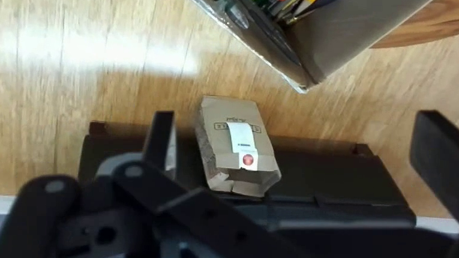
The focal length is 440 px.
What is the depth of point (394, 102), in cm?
176.1
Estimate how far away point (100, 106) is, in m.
1.636
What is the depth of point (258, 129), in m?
1.541
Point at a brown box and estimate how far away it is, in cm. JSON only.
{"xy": [240, 164], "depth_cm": 141.8}
